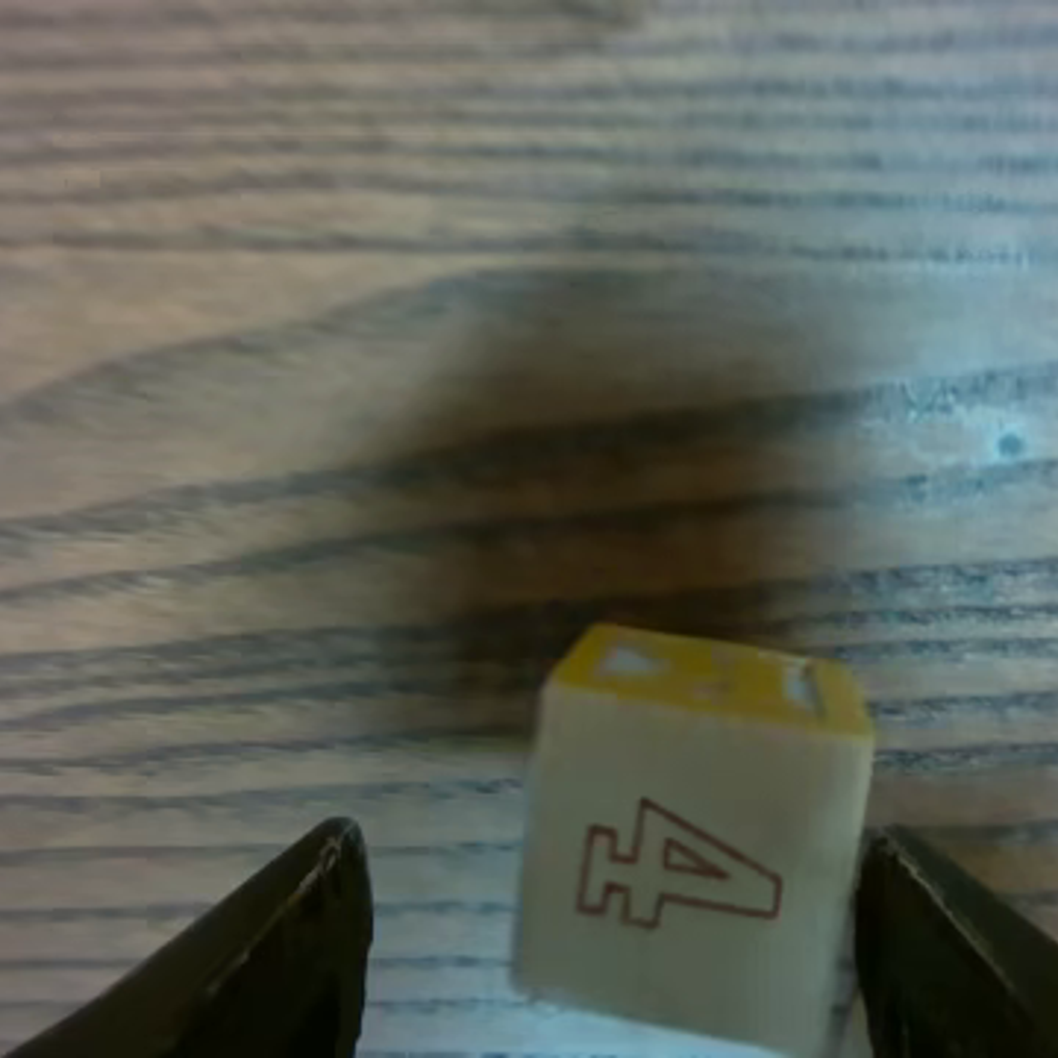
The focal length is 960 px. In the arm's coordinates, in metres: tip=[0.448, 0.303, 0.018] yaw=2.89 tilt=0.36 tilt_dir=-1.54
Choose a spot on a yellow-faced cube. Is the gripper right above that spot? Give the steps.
Yellow-faced cube: at (706, 736)
Spot straight below the gripper: (606, 875)
Error right in the picture ~ 0.009 m
Error up in the picture ~ 0.017 m
Picture right, in the arm's axes = (cos(yaw), sin(yaw)) = (cos(2.89), sin(2.89)) = (-0.969, 0.249)
Picture up, in the arm's axes = (-sin(yaw), cos(yaw)) = (-0.249, -0.969)
Move = error right * picture right + error up * picture up = 0.009 * (-0.969, 0.249) + 0.017 * (-0.249, -0.969) = (-0.013, -0.014) m
New position = tip + move = (0.448, 0.303) + (-0.013, -0.014) = (0.435, 0.289) m
Distance to move = sqrt((-0.013)**2 + (-0.014)**2) = 0.019 m
Lined up (within 0.02 m)? 0.019 < 0.02, so yes
